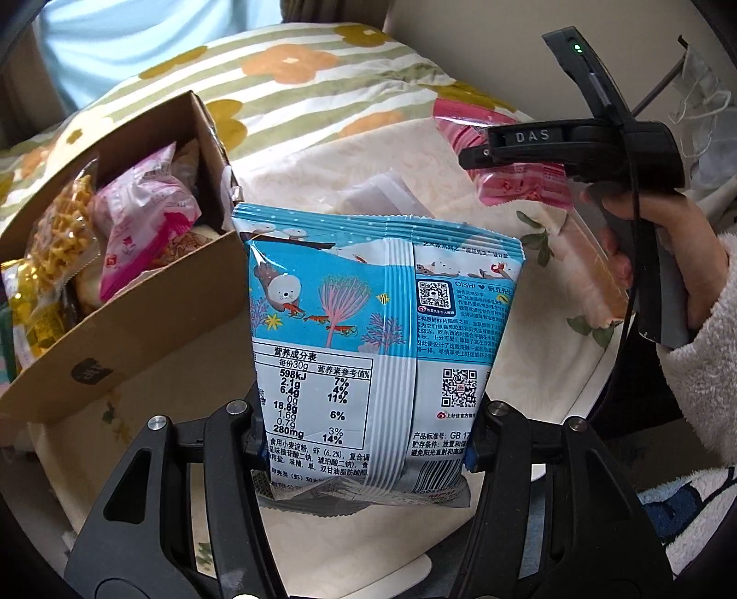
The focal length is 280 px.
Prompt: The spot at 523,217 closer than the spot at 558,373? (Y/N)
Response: N.

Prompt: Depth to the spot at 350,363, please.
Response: Approx. 7.3 centimetres.

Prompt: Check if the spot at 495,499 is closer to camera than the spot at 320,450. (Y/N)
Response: Y.

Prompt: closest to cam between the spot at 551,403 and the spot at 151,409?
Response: The spot at 151,409.

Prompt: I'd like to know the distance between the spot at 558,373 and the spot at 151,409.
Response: Approx. 40.7 centimetres.

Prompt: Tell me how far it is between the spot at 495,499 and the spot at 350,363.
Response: Approx. 5.1 centimetres.

